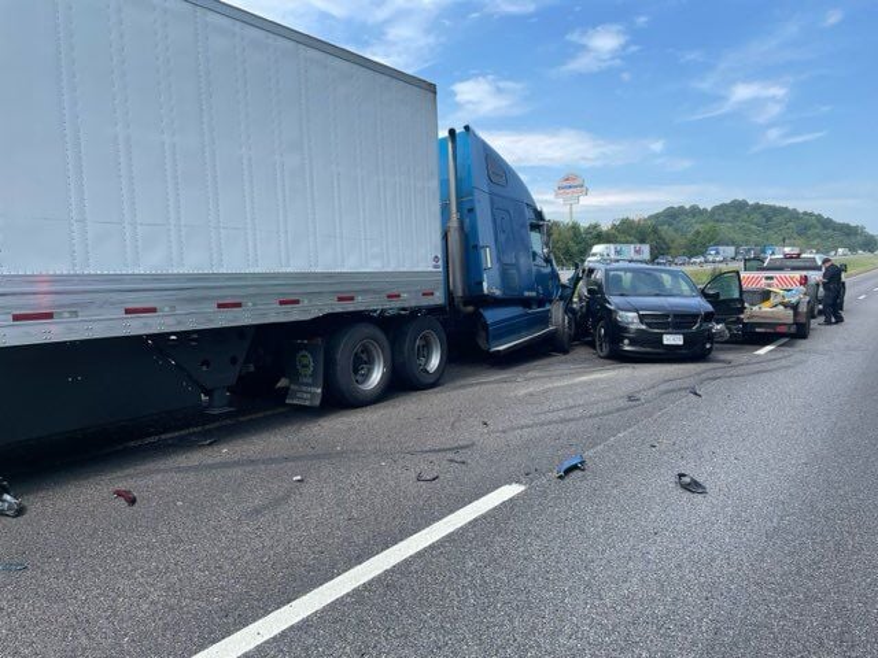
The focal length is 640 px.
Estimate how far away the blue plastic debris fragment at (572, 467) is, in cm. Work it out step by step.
Edges: (556, 472), (585, 459)
Real size ~ 24.8 cm
Size in the image = sqrt((585 - 556)**2 + (472 - 459)**2) = 32 px
Depth = focal length * real size / size in the image = 640 * 24.8 / 32 = 496.0 cm
